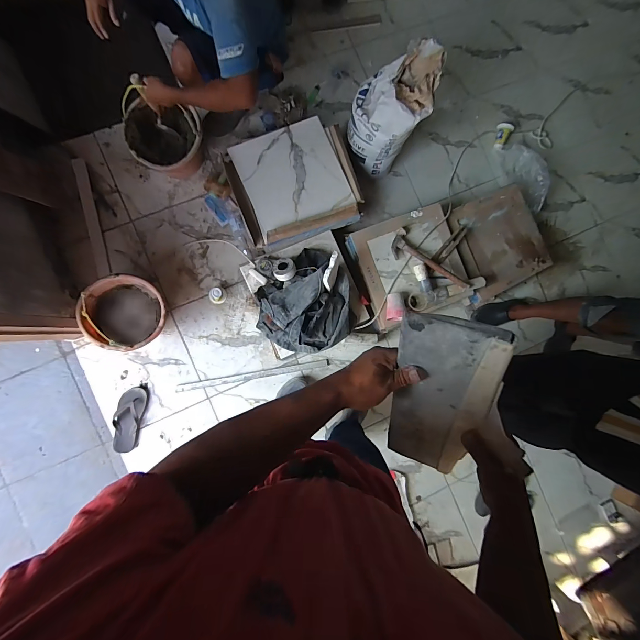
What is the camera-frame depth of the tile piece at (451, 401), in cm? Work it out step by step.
Edge pixels: (462, 318), (428, 466)
Actual size parallel to the image plane ≈ 22.2 cm
Size in pixels = sqrt((462 - 428)^2 + (466 - 318)^2) = 152 px
Focal length ≈ 320 px
Distance = focal length * actual size / size in pixels = 320 * 22.2 / 152 = 46.7 cm
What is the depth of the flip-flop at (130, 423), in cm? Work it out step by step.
Edge pixels: (141, 384), (122, 453)
Actual size parallel to the image plane ≈ 28.3 cm
Size in pixels = sqrt((141 - 122)^2 + (453 - 384)^2) = 72 px
Distance = focal length * actual size / size in pixels = 320 * 28.3 / 72 = 125.8 cm
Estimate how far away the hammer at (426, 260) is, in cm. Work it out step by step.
Edge pixels: (395, 235), (465, 288)
Actual size parallel to the image plane ≈ 34.3 cm
Size in pixels = sqrt((465 - 395)^2 + (288 - 235)^2) = 88 px
Distance = focal length * actual size / size in pixels = 320 * 34.3 / 88 = 124.7 cm
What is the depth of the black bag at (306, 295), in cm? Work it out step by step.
Edge pixels: (305, 248), (305, 353)
Actual size parallel to the image plane ≈ 38.9 cm
Size in pixels = 353 - 248 = 105 px
Distance = focal length * actual size / size in pixels = 320 * 38.9 / 105 = 118.6 cm
